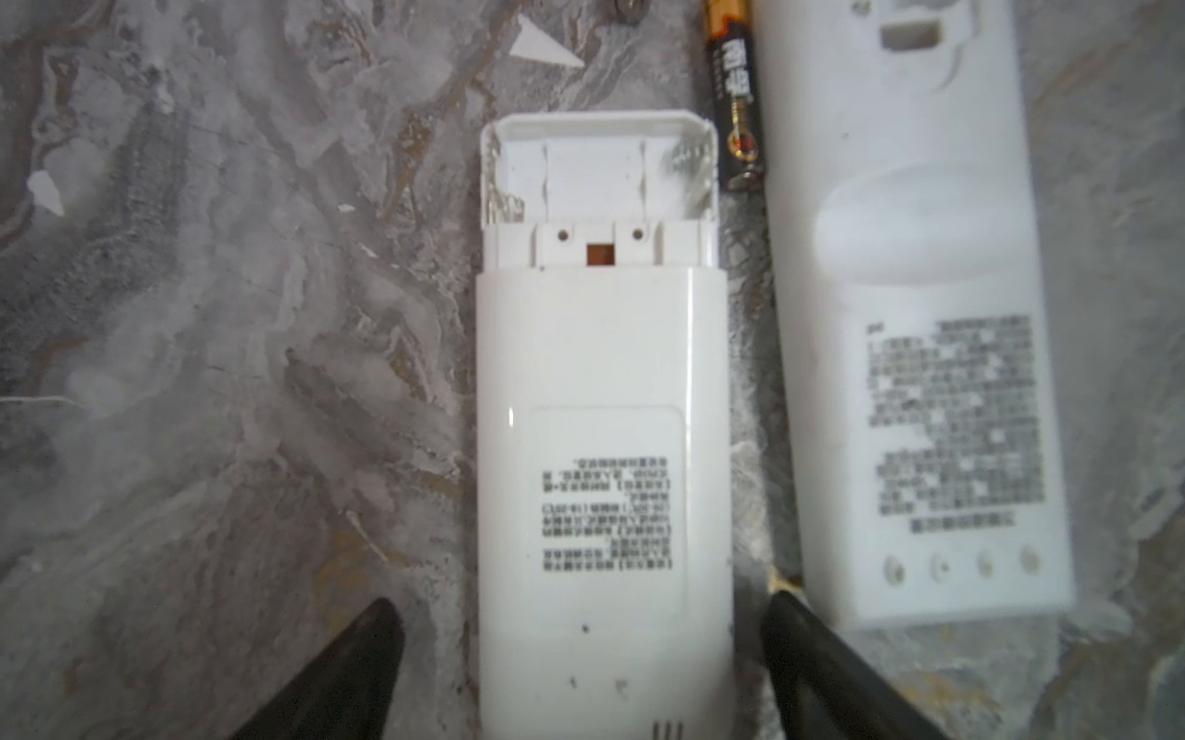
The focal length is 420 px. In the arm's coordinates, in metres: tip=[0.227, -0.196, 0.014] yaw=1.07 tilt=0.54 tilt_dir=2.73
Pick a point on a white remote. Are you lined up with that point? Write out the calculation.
White remote: pixel (602, 449)
Where the gripper would land: (576, 622)
Offset right in the image ~ 0.007 m
Offset up in the image ~ 0.038 m
Image right, in the arm's axes = (cos(yaw), sin(yaw)) = (cos(1.07), sin(1.07)) = (0.480, 0.877)
Image up, in the arm's axes = (-sin(yaw), cos(yaw)) = (-0.877, 0.480)
Move = offset right * image right + offset up * image up = 0.007 * (0.480, 0.877) + 0.038 * (-0.877, 0.480) = (-0.030, 0.024) m
Goal = tip + move = (0.227, -0.196) + (-0.030, 0.024) = (0.197, -0.172) m
Length of the move = sqrt((-0.030)**2 + 0.024**2) = 0.038 m
Lined up (within 0.02 m)? 0.038 >= 0.02, so no
